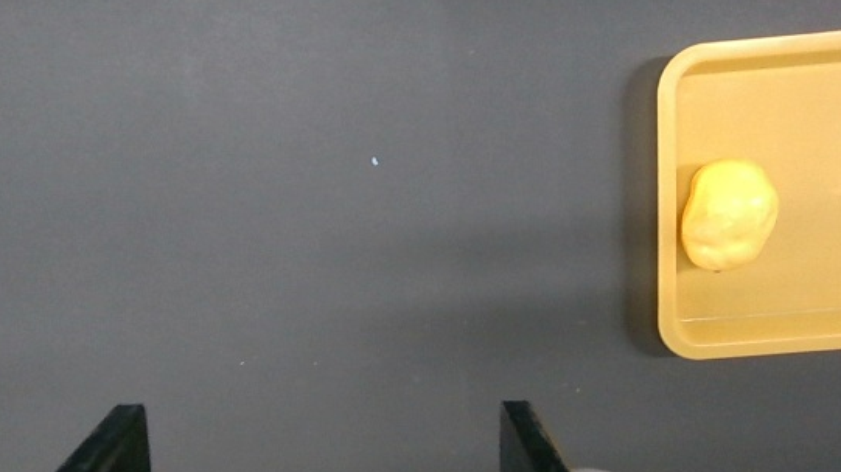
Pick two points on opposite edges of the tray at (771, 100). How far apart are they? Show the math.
True span ≈ 26.1 cm
Edge pixels: (757, 39), (757, 353)
Apparent span = 353 - 39 = 314 px
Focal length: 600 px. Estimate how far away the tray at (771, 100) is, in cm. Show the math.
Distance from the camera = focal length · true span / apparent span = 600 · 26.1 / 314 = 49.9 cm
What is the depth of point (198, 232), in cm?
53.1
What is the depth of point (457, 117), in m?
0.509
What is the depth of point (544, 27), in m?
0.494
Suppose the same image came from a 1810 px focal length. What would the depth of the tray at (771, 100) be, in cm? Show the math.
Distance from the camera = focal length · true span / apparent span = 1810 · 26.1 / 314 = 150.4 cm
